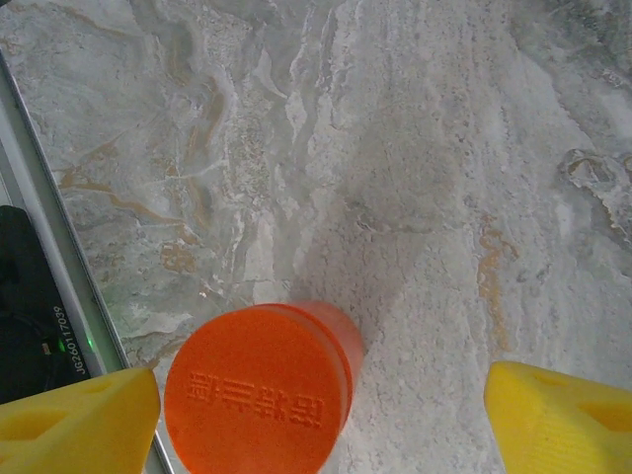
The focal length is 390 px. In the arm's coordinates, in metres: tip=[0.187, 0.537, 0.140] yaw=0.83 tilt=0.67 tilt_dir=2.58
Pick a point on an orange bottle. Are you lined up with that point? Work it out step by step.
Orange bottle: at (262, 380)
Going straight down, the gripper lands at: (330, 373)
Gap right in the picture ≈ -0.021 m
Gap up in the picture ≈ -0.002 m
Picture right, in the arm's axes = (cos(yaw), sin(yaw)) = (cos(0.83), sin(0.83)) = (0.675, 0.738)
Picture up, in the arm's axes = (-sin(yaw), cos(yaw)) = (-0.738, 0.675)
Move = gap right * picture right + gap up * picture up = -0.021 * (0.675, 0.738) + (-0.002) * (-0.738, 0.675) = (-0.013, -0.017) m
Target = tip + move = (0.187, 0.537) + (-0.013, -0.017) = (0.174, 0.520) m
Length of the move = sqrt((-0.013)^2 + (-0.017)^2) = 0.021 m
Lined up (within 0.02 m)? 0.021 >= 0.02, so no
